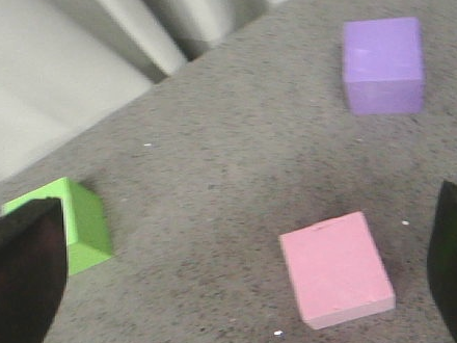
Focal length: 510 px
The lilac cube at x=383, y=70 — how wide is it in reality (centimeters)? About 6.0cm, judging by the image.
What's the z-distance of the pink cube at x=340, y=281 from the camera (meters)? Roughly 0.340m from the viewpoint.
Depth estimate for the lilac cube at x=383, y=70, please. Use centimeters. 40.5cm.
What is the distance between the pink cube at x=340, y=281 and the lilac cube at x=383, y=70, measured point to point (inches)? About 6.5in.
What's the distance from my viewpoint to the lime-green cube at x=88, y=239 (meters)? It's about 0.426m away.
